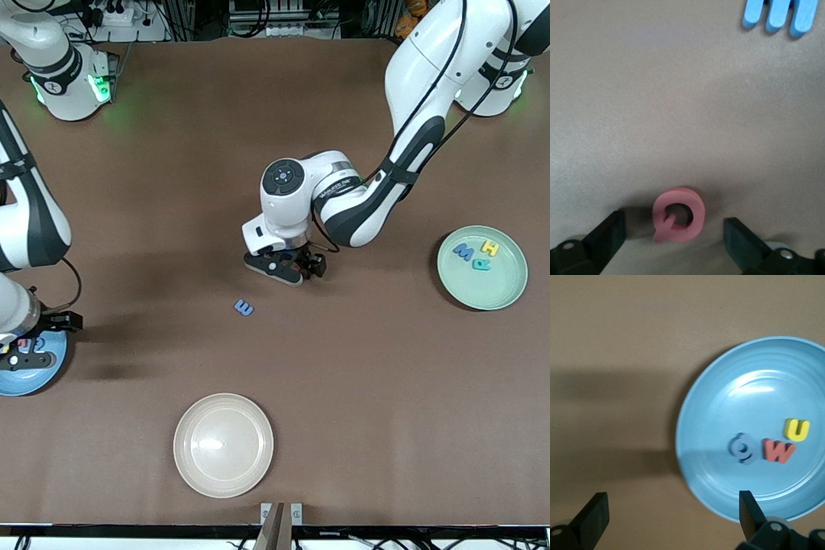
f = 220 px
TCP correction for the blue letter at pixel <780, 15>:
2.3 inches right, 5.2 inches up.
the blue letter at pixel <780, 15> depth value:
4.7 inches.
